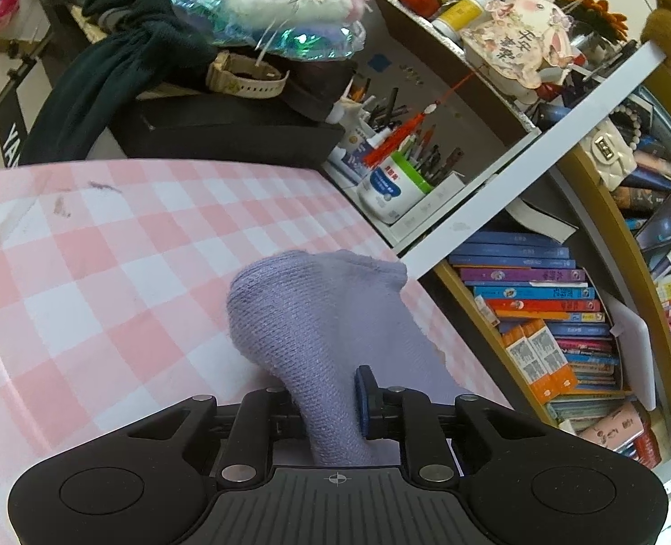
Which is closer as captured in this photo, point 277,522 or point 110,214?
point 277,522

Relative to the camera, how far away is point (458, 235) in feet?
1.48

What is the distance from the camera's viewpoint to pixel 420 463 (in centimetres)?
6.2

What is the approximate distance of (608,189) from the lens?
38.2cm

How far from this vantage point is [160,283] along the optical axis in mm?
145

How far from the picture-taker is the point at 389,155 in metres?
0.49

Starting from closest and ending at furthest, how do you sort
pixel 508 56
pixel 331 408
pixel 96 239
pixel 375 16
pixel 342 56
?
1. pixel 331 408
2. pixel 96 239
3. pixel 342 56
4. pixel 508 56
5. pixel 375 16

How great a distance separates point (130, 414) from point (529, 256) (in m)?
0.58

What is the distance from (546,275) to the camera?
19.73 inches

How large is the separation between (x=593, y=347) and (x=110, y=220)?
708 millimetres

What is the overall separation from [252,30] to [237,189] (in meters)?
0.18

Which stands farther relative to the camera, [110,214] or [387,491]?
[110,214]

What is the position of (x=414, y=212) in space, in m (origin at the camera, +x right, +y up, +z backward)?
(0.128, 0.099, -0.537)

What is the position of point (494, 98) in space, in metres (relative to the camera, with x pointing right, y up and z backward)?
(0.263, 0.295, -0.467)

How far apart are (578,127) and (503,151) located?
274mm

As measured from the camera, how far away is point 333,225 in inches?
14.59

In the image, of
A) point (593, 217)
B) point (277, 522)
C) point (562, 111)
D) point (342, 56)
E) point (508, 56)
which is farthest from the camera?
point (593, 217)

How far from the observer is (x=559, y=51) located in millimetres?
323

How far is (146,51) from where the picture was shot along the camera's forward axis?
0.20 meters

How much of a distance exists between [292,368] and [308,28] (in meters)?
0.34

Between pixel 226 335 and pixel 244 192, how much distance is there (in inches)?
5.91

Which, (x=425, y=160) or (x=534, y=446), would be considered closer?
(x=534, y=446)

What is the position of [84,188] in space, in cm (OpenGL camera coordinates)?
(-13.1, 4.6, -13.7)
